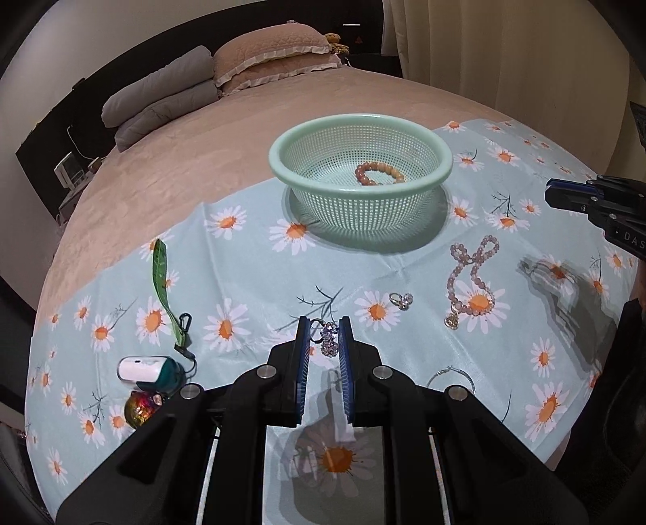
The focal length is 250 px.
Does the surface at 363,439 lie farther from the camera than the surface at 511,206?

no

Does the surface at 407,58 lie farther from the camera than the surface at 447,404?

yes

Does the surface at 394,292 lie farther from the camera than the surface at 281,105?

no

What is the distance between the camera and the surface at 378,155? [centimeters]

35.1 centimeters, roughly.

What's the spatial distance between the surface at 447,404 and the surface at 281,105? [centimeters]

Estimated: 80.0 centimeters.

